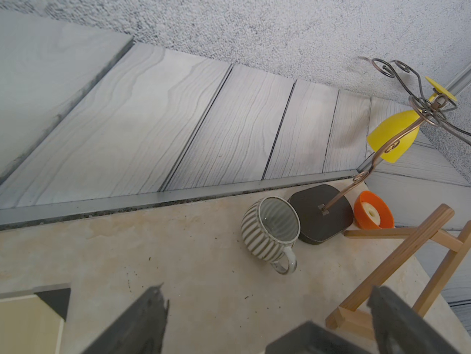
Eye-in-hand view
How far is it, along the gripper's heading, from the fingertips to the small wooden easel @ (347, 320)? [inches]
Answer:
7 in.
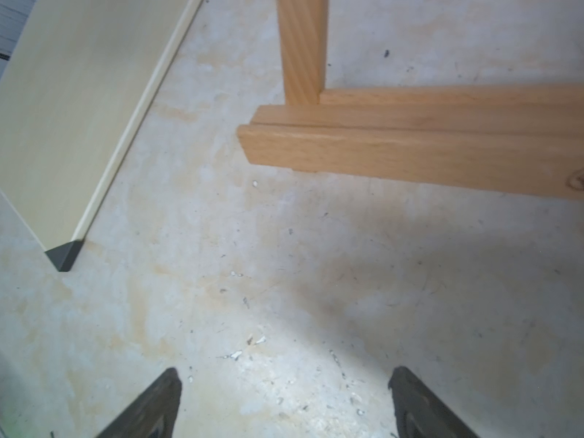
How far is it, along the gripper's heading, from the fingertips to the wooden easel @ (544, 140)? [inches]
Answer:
1 in.
